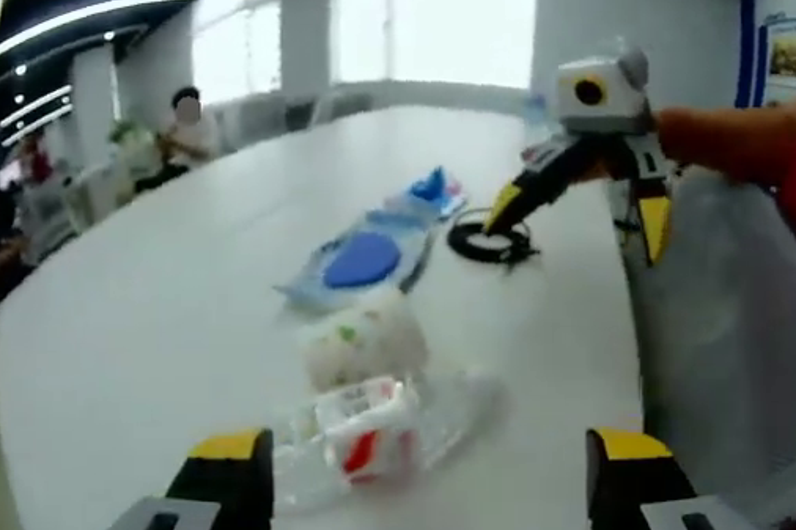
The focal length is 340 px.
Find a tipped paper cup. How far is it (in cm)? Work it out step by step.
Pixel: (364, 345)
Endpoints: (304, 348), (422, 329)
Apparent span = √((422 - 304)² + (348 - 329)²) = 120 px
Real span ≈ 8.2 cm
Depth = focal length × real span / apparent span = 340 × 8.2 / 120 = 23.2 cm
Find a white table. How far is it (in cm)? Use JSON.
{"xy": [147, 332], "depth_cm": 27.8}
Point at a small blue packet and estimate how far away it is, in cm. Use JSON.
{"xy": [430, 191], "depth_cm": 51.7}
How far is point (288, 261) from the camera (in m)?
0.394
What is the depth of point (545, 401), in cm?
23.9
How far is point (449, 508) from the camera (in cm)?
17.4
